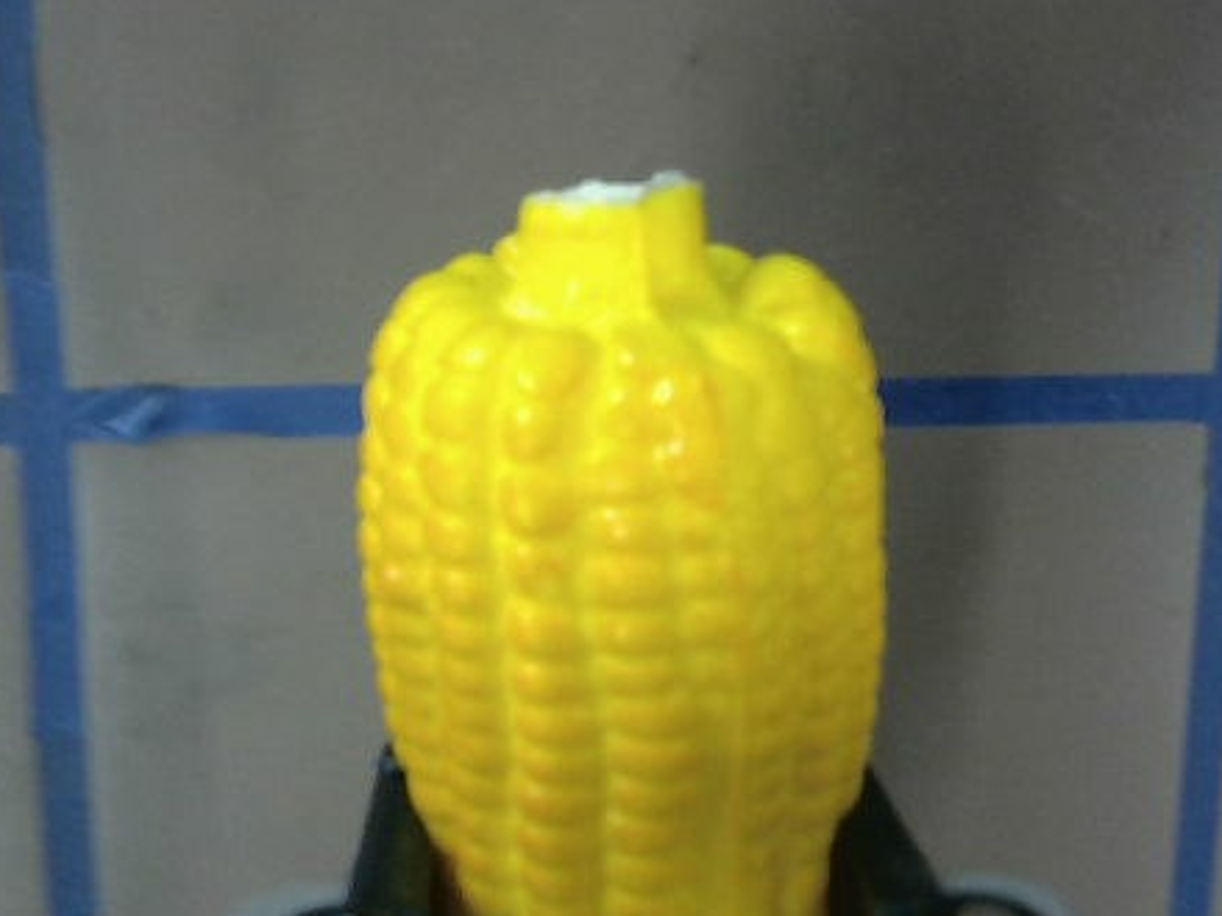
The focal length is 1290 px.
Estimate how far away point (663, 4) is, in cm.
24.0
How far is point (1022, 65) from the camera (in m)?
0.248
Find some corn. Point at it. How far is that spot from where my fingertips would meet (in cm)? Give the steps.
Where the fingertips would meet: pixel (619, 817), depth ~ 16.0 cm
Corn: pixel (619, 488), depth ~ 10.6 cm
Forward = object depth - fingertip depth = 10.6 - 16.0 = -5.4 cm
Right of the fingertips ~ -0.4 cm
Down from the fingertips ~ -4.7 cm
Total distance = sqrt(forward**2 + right**2 + down**2) = sqrt((-5.4)**2 + (-0.4)**2 + (-4.7)**2) = 7.2 cm
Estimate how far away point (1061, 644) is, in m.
0.270
